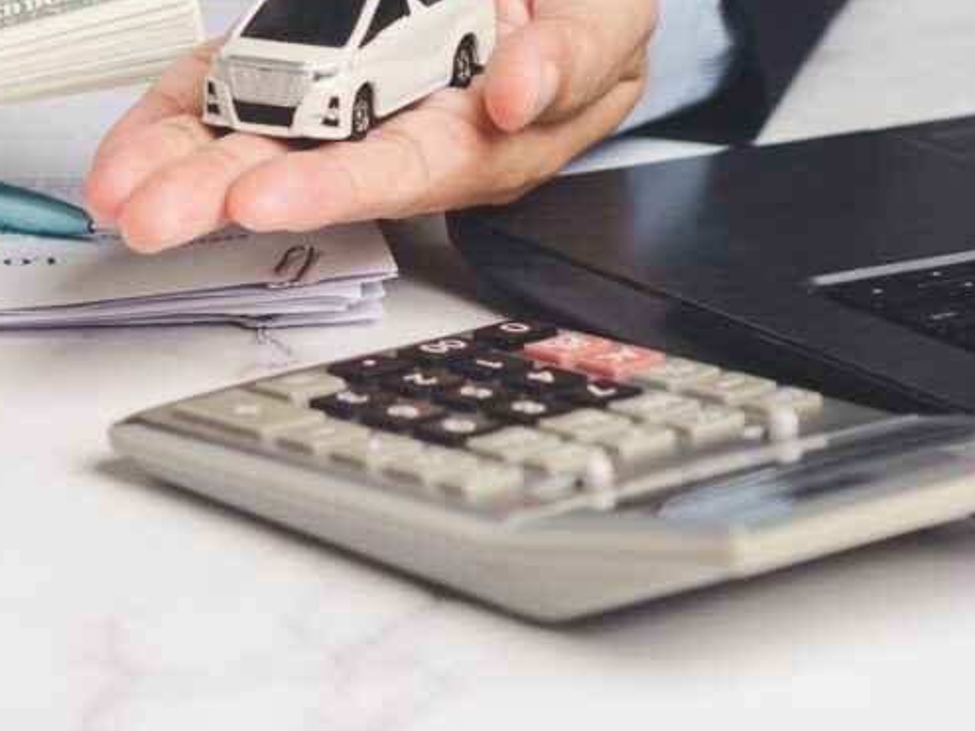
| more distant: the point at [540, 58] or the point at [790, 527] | the point at [540, 58] |
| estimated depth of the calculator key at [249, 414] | 51.6 cm |
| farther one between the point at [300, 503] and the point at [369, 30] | the point at [369, 30] |
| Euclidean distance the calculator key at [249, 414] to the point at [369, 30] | 10.2 cm |
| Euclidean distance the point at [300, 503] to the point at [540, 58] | 12.8 cm |
